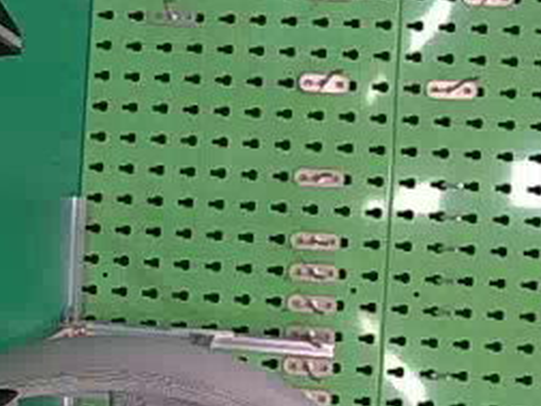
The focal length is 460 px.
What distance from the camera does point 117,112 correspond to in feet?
2.371

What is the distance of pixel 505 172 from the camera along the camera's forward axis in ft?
2.424

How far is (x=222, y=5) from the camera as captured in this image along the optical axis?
0.733 meters

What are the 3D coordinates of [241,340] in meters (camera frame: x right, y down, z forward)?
(-0.045, 0.210, 0.700)

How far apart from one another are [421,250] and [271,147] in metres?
0.282

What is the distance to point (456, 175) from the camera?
0.736 m

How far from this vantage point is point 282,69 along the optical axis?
733 mm

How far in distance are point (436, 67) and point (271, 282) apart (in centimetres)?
41.9

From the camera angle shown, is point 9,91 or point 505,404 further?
point 505,404

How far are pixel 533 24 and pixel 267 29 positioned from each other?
0.409 m

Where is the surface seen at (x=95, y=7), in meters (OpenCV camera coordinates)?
(-0.279, -0.311, 0.728)

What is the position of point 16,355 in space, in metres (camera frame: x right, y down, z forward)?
(-0.099, 0.059, 0.171)

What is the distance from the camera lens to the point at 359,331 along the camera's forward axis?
2.371ft

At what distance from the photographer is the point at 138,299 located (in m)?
0.714

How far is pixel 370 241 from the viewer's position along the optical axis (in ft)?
2.465

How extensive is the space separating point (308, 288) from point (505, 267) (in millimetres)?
306

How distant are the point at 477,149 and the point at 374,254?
0.226 meters

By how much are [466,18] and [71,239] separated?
697 millimetres

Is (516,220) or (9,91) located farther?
(516,220)

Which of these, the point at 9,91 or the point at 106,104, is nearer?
the point at 9,91

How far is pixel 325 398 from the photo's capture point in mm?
716
